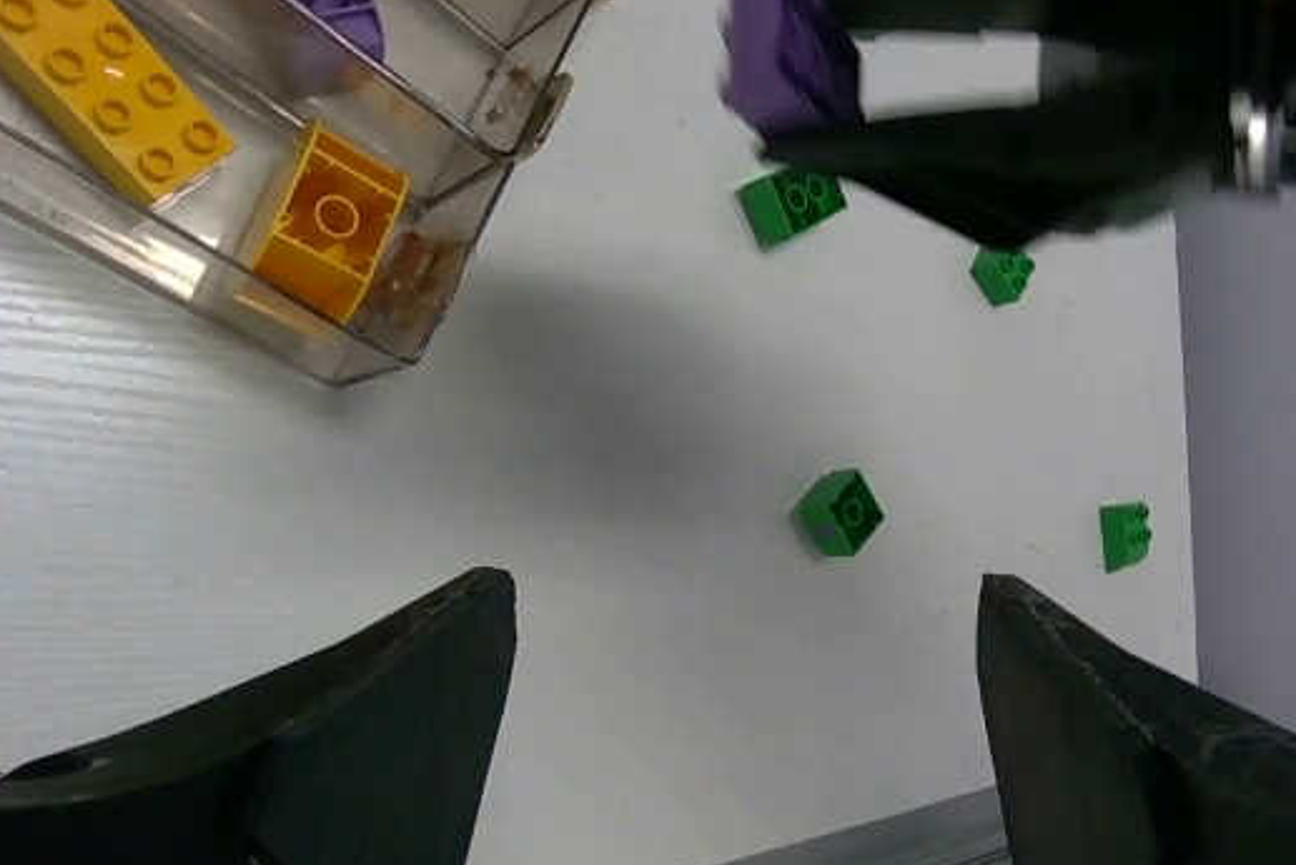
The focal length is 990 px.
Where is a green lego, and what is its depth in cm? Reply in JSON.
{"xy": [836, 512], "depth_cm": 48.6}
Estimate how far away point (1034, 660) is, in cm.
11.4
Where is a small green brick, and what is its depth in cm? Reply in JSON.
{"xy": [1126, 522], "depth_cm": 69.1}
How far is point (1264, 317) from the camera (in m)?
0.813
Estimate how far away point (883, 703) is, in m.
0.528
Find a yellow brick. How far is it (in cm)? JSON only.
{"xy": [73, 53], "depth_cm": 27.4}
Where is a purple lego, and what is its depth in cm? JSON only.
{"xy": [790, 58], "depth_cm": 22.4}
